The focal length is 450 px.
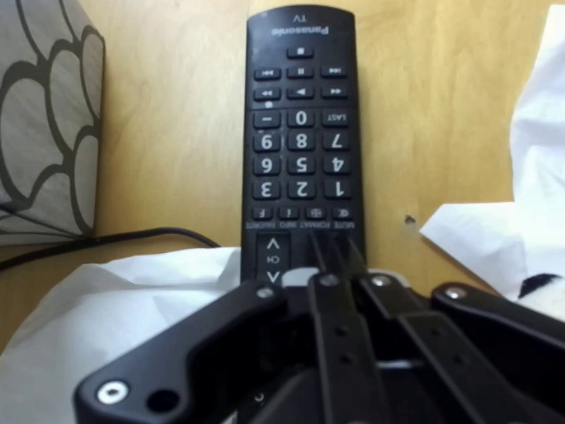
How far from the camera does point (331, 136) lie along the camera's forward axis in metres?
0.194

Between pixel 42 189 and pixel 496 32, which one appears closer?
pixel 42 189

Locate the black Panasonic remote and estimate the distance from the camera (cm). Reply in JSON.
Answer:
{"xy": [301, 139], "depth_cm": 19.4}

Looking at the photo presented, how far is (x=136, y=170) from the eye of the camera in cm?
21.9

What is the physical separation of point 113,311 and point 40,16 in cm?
12.2

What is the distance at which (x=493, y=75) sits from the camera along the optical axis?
0.227 metres

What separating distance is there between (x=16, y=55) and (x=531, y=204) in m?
0.211

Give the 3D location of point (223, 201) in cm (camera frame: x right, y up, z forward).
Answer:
(-2.8, 0.5, 21.3)

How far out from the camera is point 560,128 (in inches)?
8.41

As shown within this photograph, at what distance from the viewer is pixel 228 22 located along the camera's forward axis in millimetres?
241

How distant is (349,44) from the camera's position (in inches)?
8.18

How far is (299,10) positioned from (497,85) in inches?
3.95

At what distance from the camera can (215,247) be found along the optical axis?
0.205 meters

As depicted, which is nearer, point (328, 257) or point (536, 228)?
point (328, 257)

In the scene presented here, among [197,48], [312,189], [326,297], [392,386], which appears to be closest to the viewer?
[392,386]

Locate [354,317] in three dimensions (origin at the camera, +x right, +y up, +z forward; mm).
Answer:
(16, -24, 104)

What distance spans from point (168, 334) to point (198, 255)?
0.328ft

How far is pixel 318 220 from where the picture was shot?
18.5 cm
